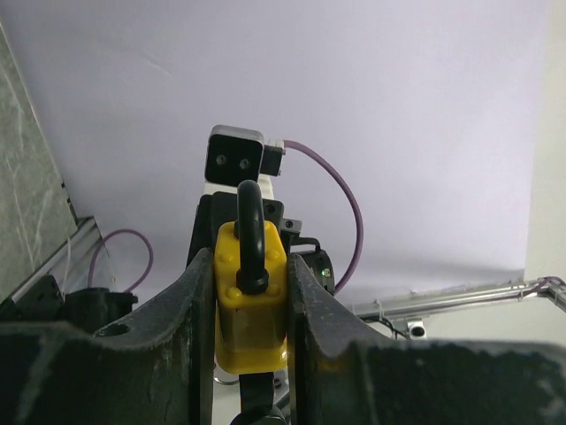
### What depth would a depth sensor at the camera report for point (144, 38) (centimetres)? No need to be exact. Write numbers in words.
sixty-two centimetres

### What depth would a depth sensor at the camera report for point (141, 86) (centimetres)? No need to be exact. Write numbers in words.
sixty-four centimetres

### What depth would a depth sensor at the camera report for point (315, 35) (centimetres)? No need to be exact. Write numbers in words.
sixty-four centimetres

### What depth would a depth sensor at the camera report for point (486, 150) (centimetres)? No need to be exact. Write numbers in words.
seventy-four centimetres

### What depth would a depth sensor at the camera report for point (204, 142) (centimetres)? No need to be exact. Write numbers in words.
sixty-nine centimetres

### What depth would a depth sensor at the camera report for point (431, 124) (centimetres)? No need to be exact. Write numbers in words.
seventy-one centimetres

